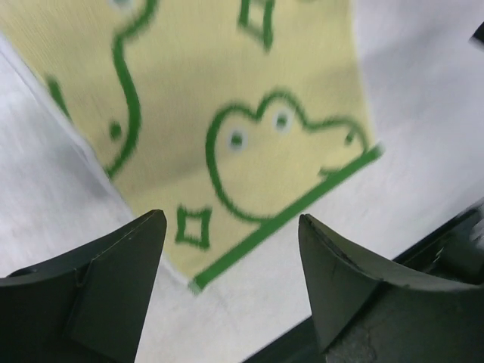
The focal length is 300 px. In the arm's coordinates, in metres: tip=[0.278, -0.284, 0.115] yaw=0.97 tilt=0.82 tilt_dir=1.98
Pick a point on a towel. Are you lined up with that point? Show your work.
Towel: pixel (226, 91)
Where the gripper would land if lowered straight down: (174, 182)
Offset right in the image ≈ 0.043 m
Offset up in the image ≈ 0.070 m
Image right, in the arm's axes = (cos(yaw), sin(yaw)) = (cos(0.97), sin(0.97)) = (0.565, 0.825)
Image up, in the arm's axes = (-sin(yaw), cos(yaw)) = (-0.825, 0.565)
Move = offset right × image right + offset up × image up = 0.043 × (0.565, 0.825) + 0.070 × (-0.825, 0.565) = (-0.033, 0.075) m
Target = tip + move = (0.278, -0.284) + (-0.033, 0.075) = (0.245, -0.209) m
Distance to move = √((-0.033)² + 0.075²) = 0.082 m
Lined up (within 0.02 m)? 0.082 ≥ 0.02, so no
